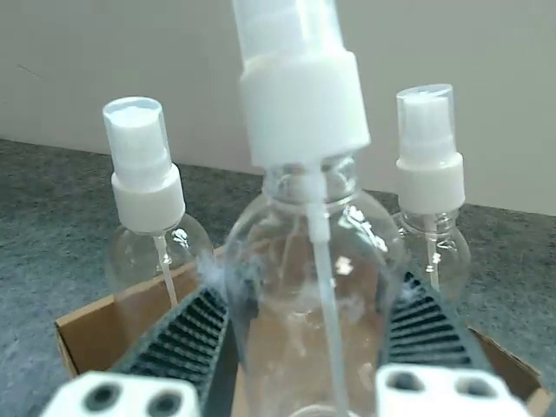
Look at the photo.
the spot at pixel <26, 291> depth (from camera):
253 mm.
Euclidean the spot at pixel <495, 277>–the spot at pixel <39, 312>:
298 mm.
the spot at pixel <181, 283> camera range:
159 mm.
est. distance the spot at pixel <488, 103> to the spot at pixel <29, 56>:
396 mm.
